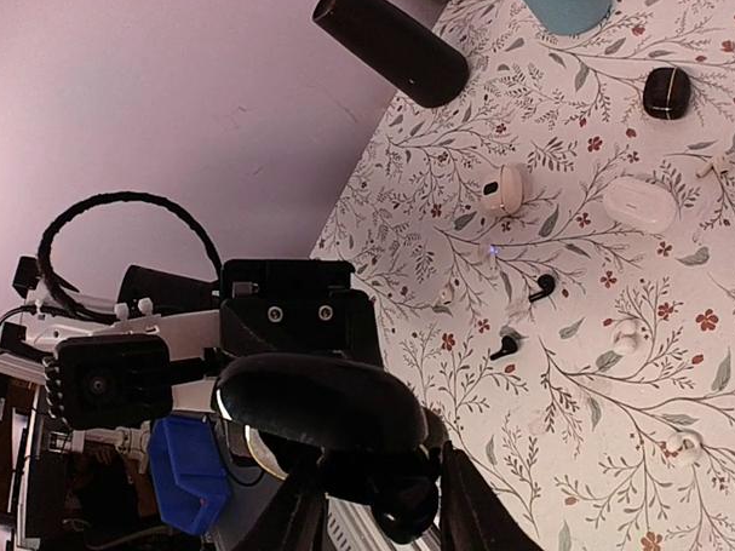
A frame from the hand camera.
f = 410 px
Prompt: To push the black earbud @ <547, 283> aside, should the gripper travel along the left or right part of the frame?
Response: right

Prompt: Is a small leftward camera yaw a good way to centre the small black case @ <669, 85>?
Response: no

